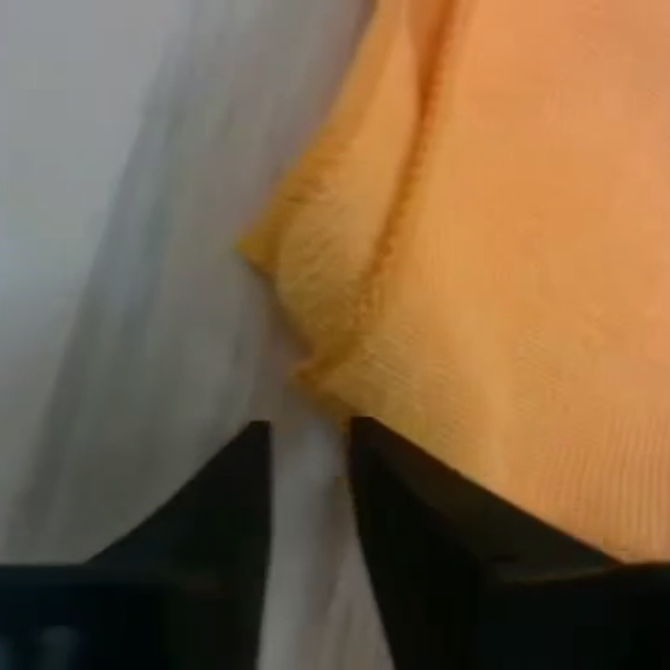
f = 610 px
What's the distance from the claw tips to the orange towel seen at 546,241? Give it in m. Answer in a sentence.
The distance from the fingertips to the orange towel seen at 546,241 is 0.066 meters.
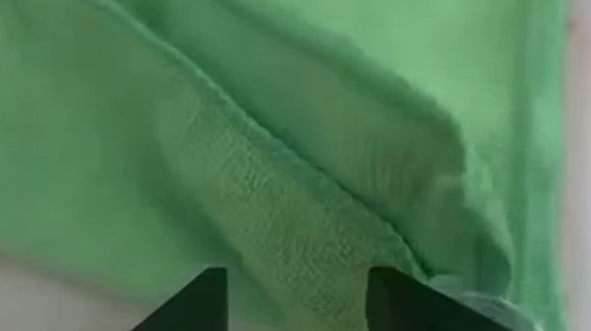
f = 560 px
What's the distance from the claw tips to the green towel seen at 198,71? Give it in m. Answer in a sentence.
The distance from the fingertips to the green towel seen at 198,71 is 0.070 meters.
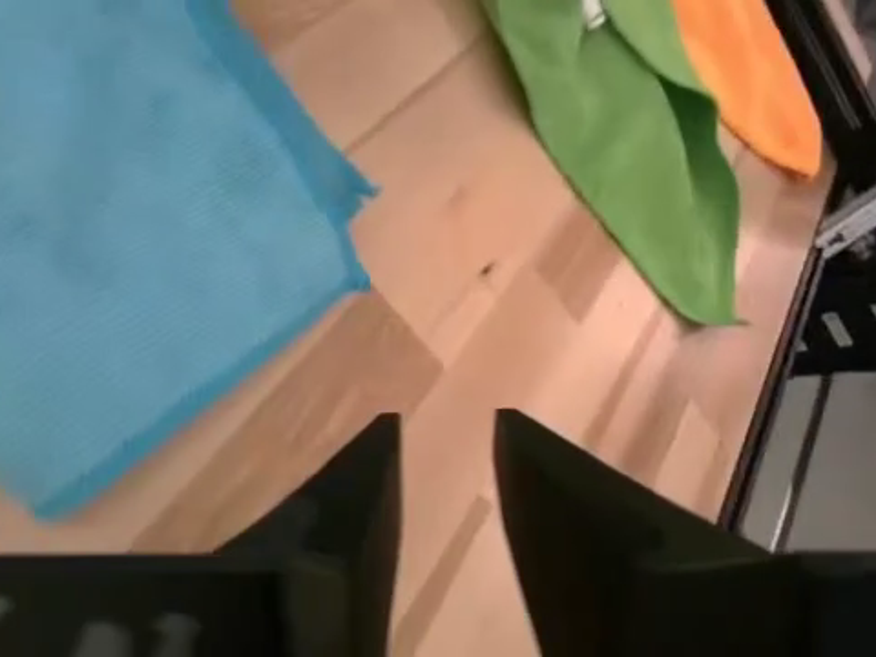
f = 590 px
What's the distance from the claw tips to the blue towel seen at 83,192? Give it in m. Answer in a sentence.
The distance from the fingertips to the blue towel seen at 83,192 is 0.135 meters.
